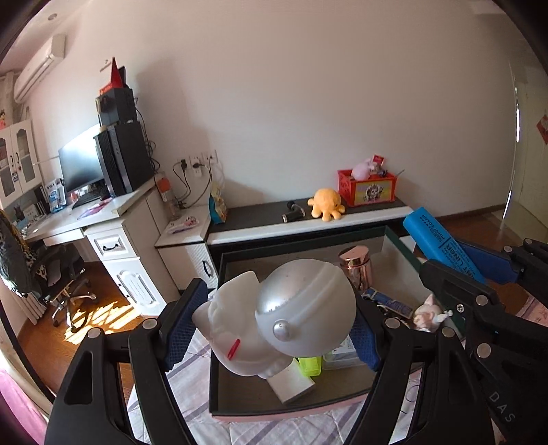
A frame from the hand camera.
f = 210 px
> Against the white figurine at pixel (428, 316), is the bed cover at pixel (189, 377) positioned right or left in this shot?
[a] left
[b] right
a
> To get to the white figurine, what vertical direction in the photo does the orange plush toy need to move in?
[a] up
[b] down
b
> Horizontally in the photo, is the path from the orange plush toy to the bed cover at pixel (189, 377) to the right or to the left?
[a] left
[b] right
a
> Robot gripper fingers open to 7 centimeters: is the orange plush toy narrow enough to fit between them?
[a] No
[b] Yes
a
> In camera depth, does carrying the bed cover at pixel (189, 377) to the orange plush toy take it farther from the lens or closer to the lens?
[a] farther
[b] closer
a
